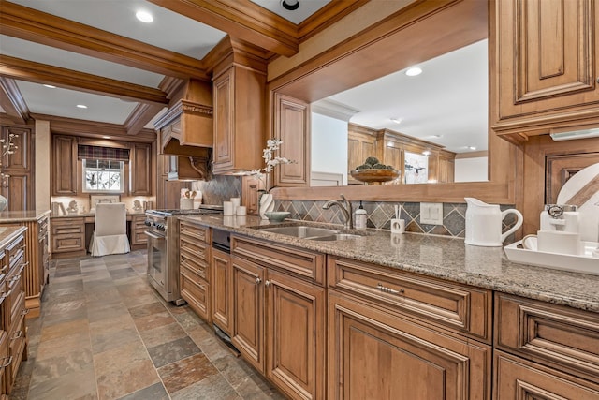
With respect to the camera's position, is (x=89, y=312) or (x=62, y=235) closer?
(x=89, y=312)

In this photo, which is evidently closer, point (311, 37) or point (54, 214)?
point (311, 37)

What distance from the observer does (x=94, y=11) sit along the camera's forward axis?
86.7 inches

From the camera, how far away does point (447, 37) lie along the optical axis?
1.74 meters

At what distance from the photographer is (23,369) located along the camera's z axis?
187 cm

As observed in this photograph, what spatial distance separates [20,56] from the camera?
291 cm

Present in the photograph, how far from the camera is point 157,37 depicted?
2.57 meters

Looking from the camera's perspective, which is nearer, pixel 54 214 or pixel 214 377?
pixel 214 377

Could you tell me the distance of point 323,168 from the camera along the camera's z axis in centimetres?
374

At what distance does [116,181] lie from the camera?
20.6 ft

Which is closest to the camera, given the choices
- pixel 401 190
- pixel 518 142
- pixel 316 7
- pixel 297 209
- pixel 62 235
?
pixel 518 142

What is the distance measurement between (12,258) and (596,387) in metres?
2.61

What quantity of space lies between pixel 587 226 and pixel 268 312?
149 cm

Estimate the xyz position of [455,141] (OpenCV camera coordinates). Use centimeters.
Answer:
(284, -106, 516)

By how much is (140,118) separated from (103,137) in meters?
1.65

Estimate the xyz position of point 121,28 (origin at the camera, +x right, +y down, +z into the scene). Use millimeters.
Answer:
(-1533, -1473, 2436)

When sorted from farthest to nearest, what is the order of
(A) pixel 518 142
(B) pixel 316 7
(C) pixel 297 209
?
(C) pixel 297 209 → (B) pixel 316 7 → (A) pixel 518 142

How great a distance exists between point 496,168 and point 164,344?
8.30 feet

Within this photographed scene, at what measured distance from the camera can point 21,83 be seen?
3607 mm

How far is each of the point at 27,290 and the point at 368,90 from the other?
404 centimetres

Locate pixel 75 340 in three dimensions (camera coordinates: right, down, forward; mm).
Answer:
(-1794, 1124, 2268)

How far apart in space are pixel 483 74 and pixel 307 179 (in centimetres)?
204

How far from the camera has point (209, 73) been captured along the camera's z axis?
313 cm
